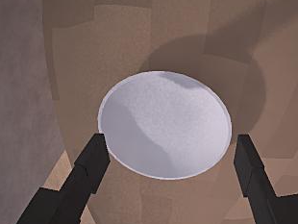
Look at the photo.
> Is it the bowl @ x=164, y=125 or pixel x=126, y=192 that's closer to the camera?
It's the bowl @ x=164, y=125.
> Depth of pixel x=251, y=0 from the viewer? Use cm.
Somewhere near 12 centimeters.
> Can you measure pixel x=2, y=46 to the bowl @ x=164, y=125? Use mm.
Looks like 533 millimeters.
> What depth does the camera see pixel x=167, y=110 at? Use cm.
18 centimeters from the camera.
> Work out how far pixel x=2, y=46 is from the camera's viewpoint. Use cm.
It's roughly 44 centimeters from the lens.
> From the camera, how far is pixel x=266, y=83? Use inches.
Its depth is about 6 inches.
